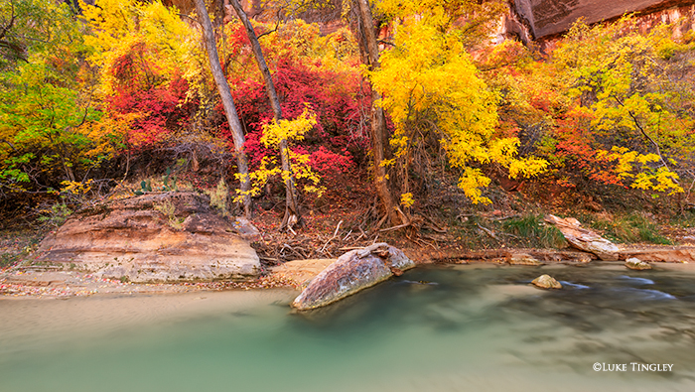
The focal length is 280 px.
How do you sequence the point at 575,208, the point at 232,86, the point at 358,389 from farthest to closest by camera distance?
the point at 575,208 → the point at 232,86 → the point at 358,389

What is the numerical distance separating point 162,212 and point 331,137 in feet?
24.2

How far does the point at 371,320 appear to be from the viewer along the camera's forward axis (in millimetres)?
4984

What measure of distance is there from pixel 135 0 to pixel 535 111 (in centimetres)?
2400

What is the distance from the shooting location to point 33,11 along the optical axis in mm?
8609

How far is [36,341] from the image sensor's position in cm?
393

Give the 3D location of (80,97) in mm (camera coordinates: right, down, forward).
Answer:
(-9102, -3356, 9562)

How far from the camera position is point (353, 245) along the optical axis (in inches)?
351

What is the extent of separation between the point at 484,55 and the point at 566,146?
19.5 feet

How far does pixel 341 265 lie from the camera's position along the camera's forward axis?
6.20 metres

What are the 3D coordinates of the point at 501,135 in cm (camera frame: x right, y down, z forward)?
(661, -259, 1199)

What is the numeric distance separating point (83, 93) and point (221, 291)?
9699mm

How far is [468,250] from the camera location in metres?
9.40

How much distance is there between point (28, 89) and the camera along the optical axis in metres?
8.17

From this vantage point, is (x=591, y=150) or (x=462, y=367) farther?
(x=591, y=150)

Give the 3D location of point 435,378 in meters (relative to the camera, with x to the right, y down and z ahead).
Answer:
(1.04, 2.17, 3.32)

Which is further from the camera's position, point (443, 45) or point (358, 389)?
point (443, 45)

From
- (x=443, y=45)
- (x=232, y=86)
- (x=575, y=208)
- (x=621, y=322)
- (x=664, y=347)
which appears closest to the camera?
(x=664, y=347)

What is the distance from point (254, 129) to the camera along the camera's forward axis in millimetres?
12102

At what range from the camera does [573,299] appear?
5.71 m

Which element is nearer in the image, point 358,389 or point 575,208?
point 358,389

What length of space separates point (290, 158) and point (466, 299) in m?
6.61

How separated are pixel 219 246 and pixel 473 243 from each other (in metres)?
8.02
